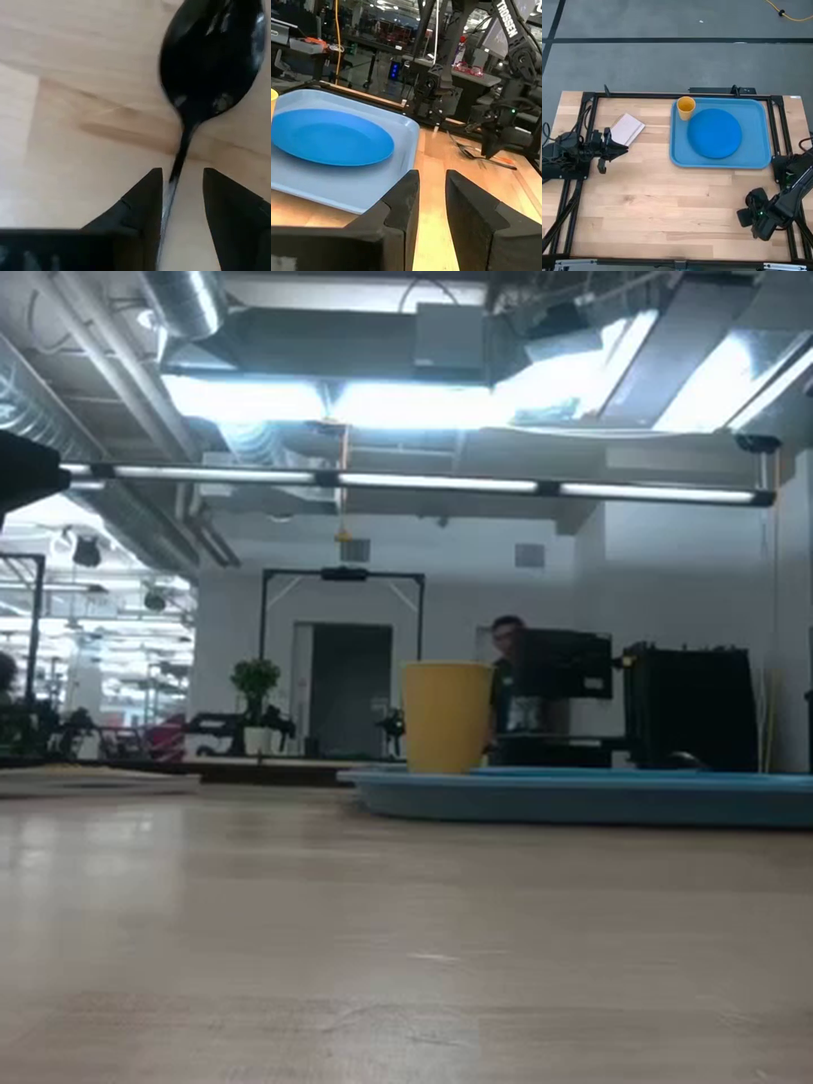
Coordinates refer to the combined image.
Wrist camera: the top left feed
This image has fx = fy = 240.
Measured sideways from the fingers, the position of the spoon at pixel (213, 56) is 0.9 cm to the right.
To be aimed dead at the spoon at pixel (213, 56), I should move in my camera view up.
